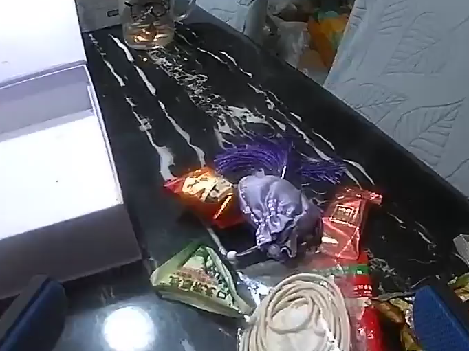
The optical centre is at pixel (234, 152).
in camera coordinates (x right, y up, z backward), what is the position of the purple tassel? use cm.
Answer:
(2.1, -0.4, -36.8)
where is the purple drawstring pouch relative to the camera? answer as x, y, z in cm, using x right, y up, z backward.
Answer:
(3.0, -3.8, -27.0)
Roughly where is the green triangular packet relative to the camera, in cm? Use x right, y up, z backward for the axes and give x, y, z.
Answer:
(-2.2, -7.7, -25.8)
